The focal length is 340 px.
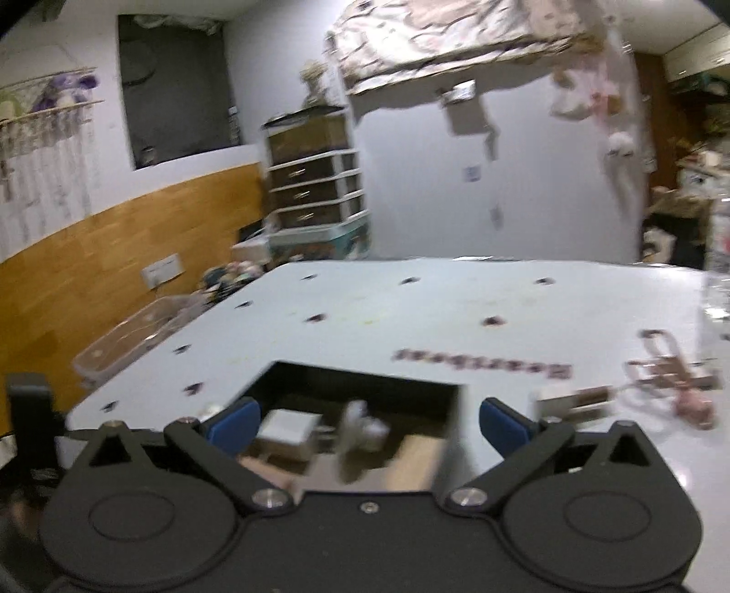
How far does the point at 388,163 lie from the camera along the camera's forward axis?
50.84 inches

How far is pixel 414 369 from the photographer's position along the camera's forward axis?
40.7 centimetres

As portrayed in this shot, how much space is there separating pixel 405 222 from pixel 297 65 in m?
0.893

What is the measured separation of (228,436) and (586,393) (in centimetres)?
30.7

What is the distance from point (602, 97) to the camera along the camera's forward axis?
2.548 ft

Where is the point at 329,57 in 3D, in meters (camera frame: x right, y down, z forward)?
(-0.180, -1.095, 1.117)

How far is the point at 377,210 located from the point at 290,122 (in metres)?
0.536

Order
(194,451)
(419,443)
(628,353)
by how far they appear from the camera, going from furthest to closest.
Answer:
1. (628,353)
2. (419,443)
3. (194,451)

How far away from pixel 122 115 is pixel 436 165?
50.19 inches

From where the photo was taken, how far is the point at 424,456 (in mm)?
254

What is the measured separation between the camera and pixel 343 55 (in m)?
1.064

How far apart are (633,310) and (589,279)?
0.418 feet

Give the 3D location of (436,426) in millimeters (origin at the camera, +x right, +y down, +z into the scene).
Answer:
(56, 95, 281)

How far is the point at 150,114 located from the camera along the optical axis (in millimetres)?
1011

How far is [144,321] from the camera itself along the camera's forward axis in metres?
0.855

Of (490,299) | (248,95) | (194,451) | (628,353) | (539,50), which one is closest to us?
(194,451)

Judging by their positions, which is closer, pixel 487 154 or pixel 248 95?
pixel 487 154

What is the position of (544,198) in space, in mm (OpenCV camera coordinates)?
(633, -435, 1081)

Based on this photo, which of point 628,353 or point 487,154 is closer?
point 628,353

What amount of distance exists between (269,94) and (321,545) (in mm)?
1741

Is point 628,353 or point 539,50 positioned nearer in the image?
point 628,353

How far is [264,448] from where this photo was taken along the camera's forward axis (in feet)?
0.990

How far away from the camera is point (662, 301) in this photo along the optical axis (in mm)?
406
